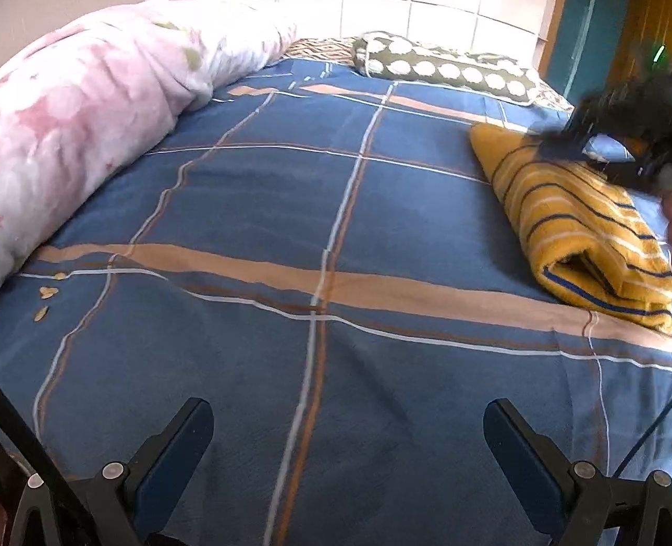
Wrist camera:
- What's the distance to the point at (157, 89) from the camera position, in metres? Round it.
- 0.32m.
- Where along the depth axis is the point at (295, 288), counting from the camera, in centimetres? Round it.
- 22cm.
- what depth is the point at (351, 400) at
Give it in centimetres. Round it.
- 17cm.
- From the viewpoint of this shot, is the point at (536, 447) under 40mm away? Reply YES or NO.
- NO.
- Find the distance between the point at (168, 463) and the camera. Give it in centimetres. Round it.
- 7cm.
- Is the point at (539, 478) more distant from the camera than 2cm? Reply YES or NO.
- YES.
